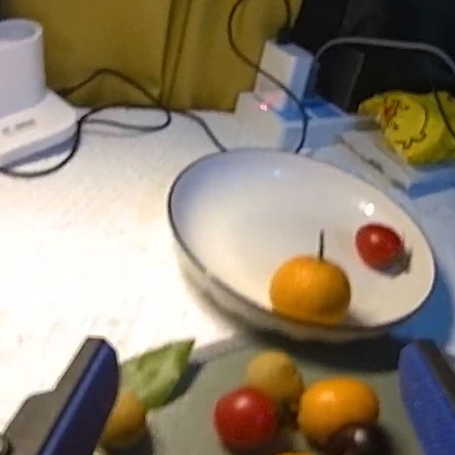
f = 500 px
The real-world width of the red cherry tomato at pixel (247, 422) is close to 2.7 centimetres.
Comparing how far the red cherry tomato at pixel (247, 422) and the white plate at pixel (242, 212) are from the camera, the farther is the white plate.
